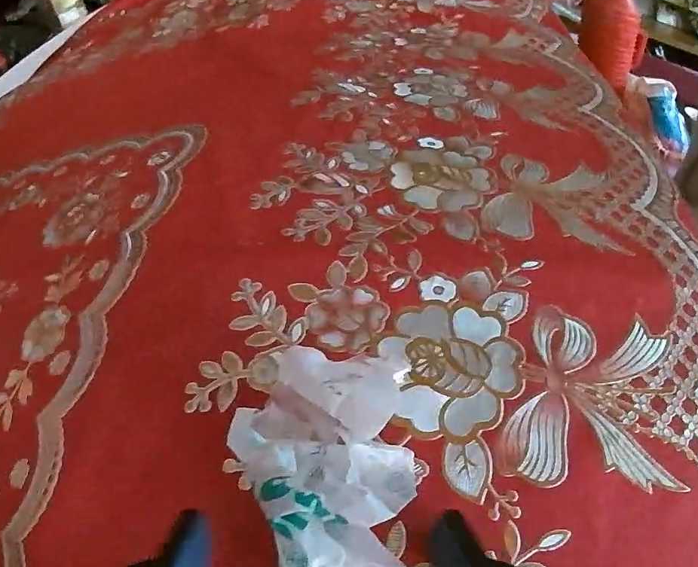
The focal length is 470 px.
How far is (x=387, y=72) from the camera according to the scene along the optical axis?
29.9 cm

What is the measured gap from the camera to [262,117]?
270 mm

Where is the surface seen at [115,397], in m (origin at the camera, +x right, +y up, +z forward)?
(-0.084, -0.038, 0.149)

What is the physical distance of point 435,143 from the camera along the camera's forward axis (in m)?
0.23

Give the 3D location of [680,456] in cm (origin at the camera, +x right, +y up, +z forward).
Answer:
(11.2, -4.8, 11.8)

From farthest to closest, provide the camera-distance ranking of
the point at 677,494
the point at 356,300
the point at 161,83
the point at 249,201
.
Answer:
the point at 161,83
the point at 249,201
the point at 356,300
the point at 677,494

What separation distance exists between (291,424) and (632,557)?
0.354ft

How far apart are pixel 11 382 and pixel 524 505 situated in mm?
204

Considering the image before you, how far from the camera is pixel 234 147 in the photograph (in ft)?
0.82

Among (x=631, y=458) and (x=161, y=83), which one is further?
(x=161, y=83)

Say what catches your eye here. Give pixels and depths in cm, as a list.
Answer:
- red tablecloth [188,95]: 31.6 cm

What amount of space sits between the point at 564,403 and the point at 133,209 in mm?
215

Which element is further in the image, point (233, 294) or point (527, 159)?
point (527, 159)

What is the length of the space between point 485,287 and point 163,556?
137 millimetres

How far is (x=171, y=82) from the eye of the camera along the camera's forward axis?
1.130 ft

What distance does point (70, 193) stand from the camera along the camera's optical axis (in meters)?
0.25

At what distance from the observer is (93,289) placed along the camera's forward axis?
0.619 ft

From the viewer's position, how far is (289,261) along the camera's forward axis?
0.601 ft
